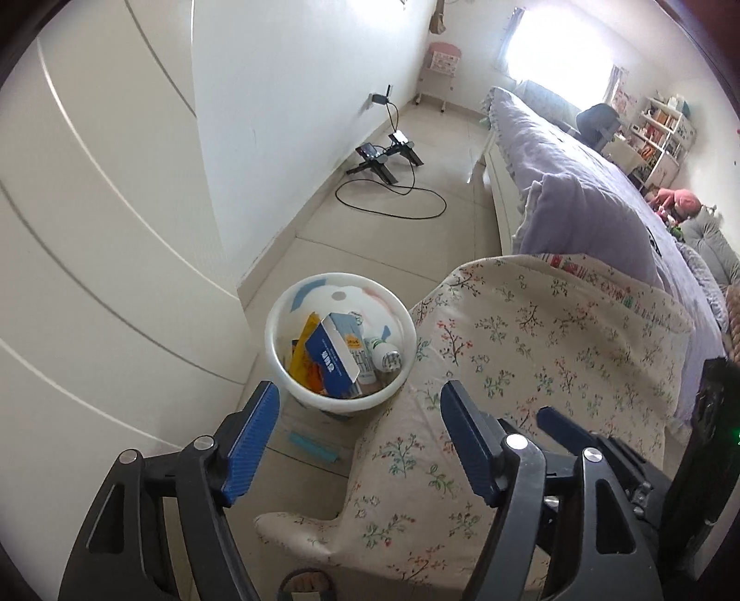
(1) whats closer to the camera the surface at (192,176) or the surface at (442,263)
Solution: surface at (192,176)
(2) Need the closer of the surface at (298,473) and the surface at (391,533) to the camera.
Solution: surface at (391,533)
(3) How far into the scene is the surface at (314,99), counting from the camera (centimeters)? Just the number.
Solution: 61.2
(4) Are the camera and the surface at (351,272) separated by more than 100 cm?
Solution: no
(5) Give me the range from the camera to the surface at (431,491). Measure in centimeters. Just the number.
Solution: 24.3
